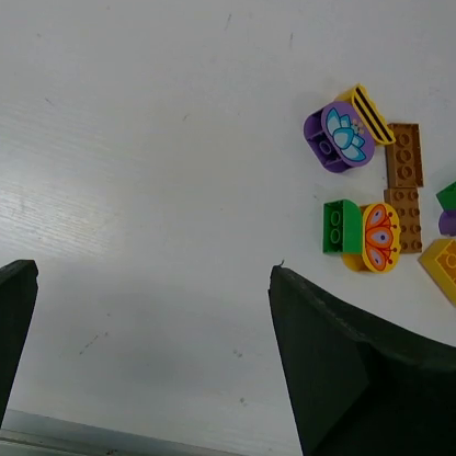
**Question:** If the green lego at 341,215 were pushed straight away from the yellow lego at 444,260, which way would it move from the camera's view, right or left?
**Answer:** Left

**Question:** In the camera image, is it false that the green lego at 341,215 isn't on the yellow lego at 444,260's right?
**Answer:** No

